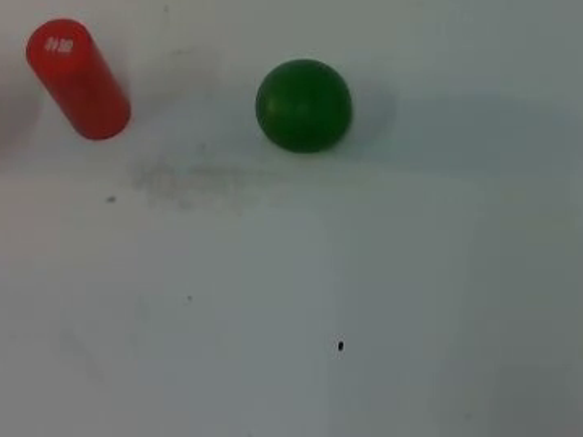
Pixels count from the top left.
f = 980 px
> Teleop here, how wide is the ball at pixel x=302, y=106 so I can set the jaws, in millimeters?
Maybe 44 millimeters.
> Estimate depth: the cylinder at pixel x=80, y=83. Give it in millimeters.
It's roughly 436 millimeters from the lens.
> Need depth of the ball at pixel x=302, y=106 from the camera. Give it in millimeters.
The depth is 444 millimeters.
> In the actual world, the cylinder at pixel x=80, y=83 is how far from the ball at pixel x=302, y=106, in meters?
Estimated: 0.097 meters.
